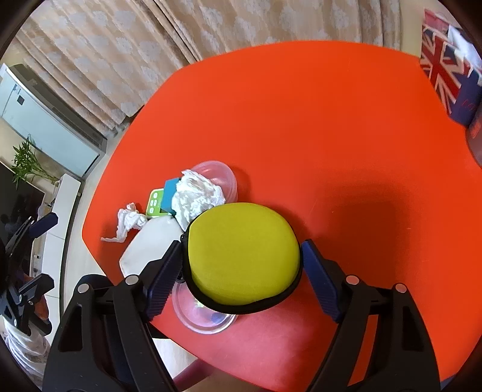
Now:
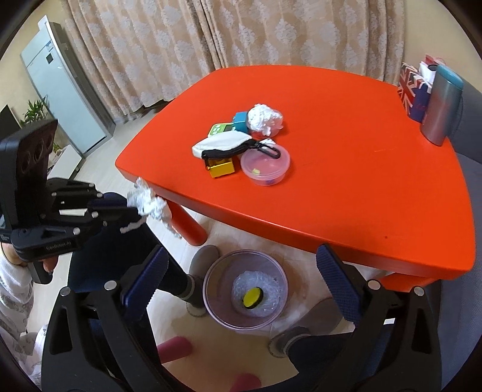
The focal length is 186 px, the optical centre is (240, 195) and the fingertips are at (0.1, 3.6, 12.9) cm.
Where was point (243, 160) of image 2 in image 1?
[174, 297]
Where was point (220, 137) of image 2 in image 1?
[146, 237]
